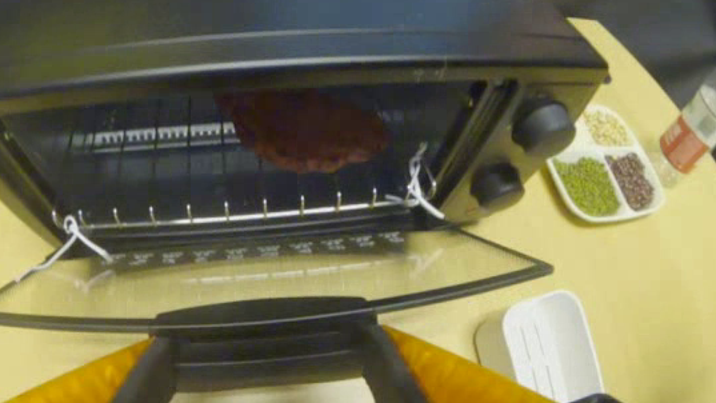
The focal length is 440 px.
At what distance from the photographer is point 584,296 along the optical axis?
30.8cm

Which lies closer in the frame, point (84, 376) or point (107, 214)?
point (84, 376)

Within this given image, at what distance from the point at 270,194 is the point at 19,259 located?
0.208 metres

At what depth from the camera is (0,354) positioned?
0.205 m

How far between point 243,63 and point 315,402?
0.226 m

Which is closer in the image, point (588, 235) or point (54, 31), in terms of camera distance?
point (54, 31)

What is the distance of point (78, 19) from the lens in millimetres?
134

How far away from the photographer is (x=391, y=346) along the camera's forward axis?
0.466 ft

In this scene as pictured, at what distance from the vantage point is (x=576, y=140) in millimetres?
391

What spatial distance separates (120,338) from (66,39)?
214mm

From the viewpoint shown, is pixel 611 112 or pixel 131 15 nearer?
pixel 131 15

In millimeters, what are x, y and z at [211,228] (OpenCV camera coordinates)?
(-91, 21, 256)

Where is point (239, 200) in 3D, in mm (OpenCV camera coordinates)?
(-73, 0, 258)

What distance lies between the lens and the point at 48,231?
200 mm

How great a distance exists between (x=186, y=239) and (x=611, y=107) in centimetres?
49.4

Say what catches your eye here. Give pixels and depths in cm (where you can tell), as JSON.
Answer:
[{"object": "black electric oven", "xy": [268, 8], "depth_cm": 14.8}, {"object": "door handle", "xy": [262, 318]}, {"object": "white ribbed tray", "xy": [542, 342], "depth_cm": 27.5}, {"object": "bottle", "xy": [708, 108]}]

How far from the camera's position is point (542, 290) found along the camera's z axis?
30.8cm

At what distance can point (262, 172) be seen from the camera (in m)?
0.259
